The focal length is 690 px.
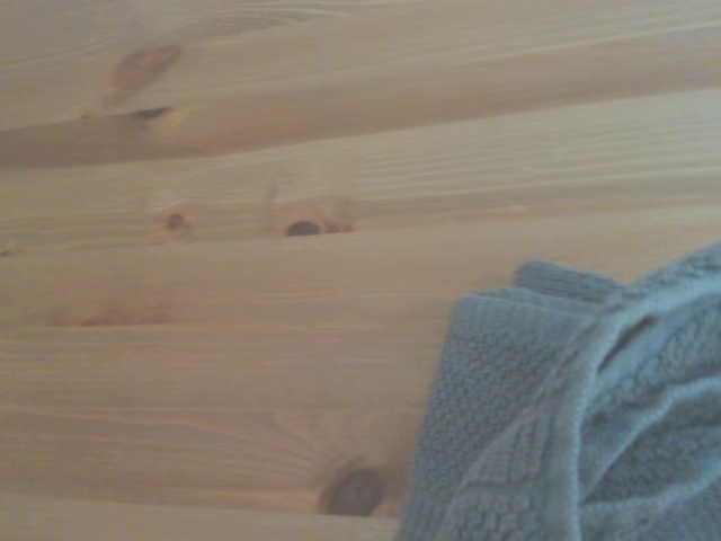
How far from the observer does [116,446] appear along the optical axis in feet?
1.144

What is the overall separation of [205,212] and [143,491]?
0.149 m

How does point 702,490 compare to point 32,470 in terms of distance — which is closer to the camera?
point 702,490

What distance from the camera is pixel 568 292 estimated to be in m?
0.268

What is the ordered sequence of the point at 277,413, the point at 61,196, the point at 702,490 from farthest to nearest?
the point at 61,196 → the point at 277,413 → the point at 702,490

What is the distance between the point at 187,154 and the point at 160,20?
4.30 inches

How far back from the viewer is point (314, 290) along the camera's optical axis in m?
0.347

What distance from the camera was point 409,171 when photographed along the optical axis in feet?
1.170

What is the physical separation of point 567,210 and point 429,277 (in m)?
0.071

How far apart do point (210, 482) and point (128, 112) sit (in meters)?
0.235

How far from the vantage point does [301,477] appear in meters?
0.315

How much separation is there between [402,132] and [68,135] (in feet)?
0.716

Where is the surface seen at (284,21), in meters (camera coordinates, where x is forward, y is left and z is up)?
(0.419, 0.045, 0.152)

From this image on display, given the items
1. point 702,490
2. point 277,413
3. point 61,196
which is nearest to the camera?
point 702,490

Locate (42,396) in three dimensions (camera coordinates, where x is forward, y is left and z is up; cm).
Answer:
(37.3, 16.9, -6.5)

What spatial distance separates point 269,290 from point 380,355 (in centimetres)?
7.0

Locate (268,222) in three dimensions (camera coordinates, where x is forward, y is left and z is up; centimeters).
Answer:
(37.1, 4.8, 2.8)

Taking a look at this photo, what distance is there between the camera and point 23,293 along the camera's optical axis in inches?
15.83

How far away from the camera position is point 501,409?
21.7 cm

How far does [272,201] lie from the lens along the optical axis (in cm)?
37.5

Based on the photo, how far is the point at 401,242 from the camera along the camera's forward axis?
1.125 ft

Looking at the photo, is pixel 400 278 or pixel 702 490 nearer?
pixel 702 490
